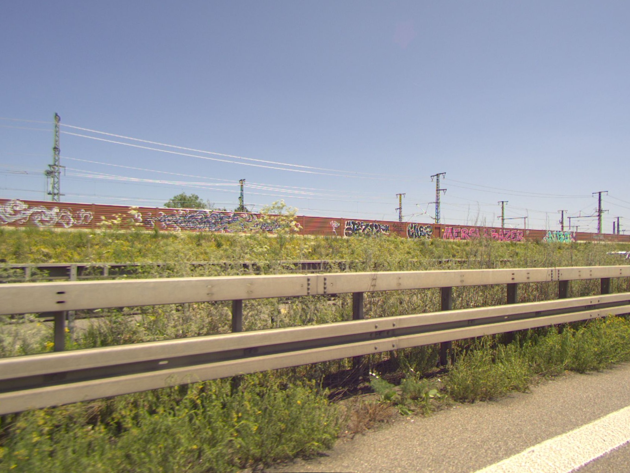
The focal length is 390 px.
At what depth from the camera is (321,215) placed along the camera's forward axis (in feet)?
143

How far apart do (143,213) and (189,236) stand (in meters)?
4.54

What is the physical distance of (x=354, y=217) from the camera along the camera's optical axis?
4589cm

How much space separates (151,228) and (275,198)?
32664 millimetres

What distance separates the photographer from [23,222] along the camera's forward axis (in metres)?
29.8

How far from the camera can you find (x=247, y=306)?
450cm

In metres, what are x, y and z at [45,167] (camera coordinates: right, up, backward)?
(-26.50, 6.48, -38.13)

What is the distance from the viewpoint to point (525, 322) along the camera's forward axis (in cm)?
483

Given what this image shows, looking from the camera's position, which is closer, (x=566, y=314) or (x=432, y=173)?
(x=566, y=314)

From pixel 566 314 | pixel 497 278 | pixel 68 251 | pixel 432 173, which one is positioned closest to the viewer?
pixel 497 278

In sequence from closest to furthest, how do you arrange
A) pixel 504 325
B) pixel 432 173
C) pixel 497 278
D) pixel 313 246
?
pixel 504 325 → pixel 497 278 → pixel 313 246 → pixel 432 173

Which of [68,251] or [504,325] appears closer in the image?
[504,325]

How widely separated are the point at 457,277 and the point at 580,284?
322cm

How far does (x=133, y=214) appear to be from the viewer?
33860 millimetres

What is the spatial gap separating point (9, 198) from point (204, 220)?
14.8 m

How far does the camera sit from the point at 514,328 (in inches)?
193

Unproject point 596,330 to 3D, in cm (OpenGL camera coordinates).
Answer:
(364, -117, -501)

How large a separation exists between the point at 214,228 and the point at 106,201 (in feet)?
30.8

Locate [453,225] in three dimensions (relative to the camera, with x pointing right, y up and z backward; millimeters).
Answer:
(19563, 1485, -54717)

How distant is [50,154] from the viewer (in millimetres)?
38371

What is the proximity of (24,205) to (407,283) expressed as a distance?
34903mm

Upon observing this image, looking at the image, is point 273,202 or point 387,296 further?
point 387,296

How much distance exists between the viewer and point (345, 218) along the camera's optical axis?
45.3m
